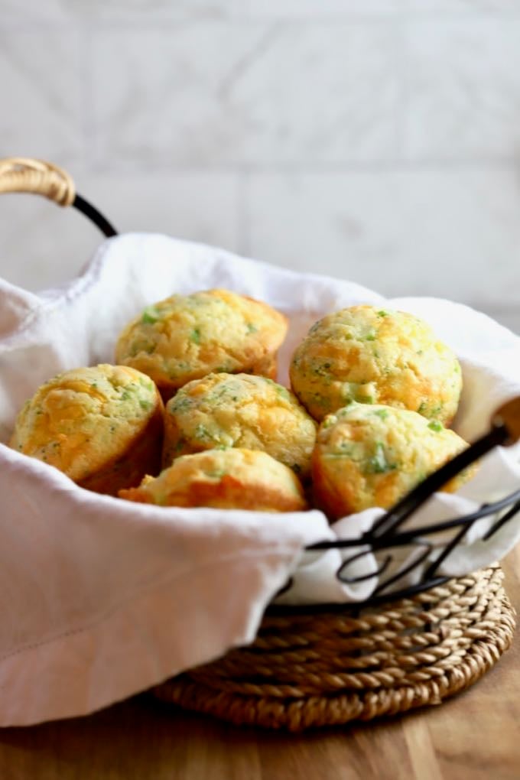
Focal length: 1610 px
How far away does the stack of muffins sit from the point where this was shot? -> 648 millimeters
From the camera, how far is the muffin at x=224, y=482? -> 584 millimeters
Estimate the distance between the camera and the surface at x=238, y=429. -> 645 millimeters
Tell me the distance from the viewpoint to the surface at x=230, y=393. -> 662 millimeters
Estimate the camera's range to the surface at x=84, y=477. -> 653 millimeters
What is the depth value of the surface at x=132, y=590? -> 578 millimeters
Tell me the distance between the muffin at x=224, y=482 and the stack of muffins at x=247, y=414. -> 68 millimeters
Find the real distance, not the image one, between the surface at x=84, y=477 and the surface at x=132, y=590. -> 87 millimeters
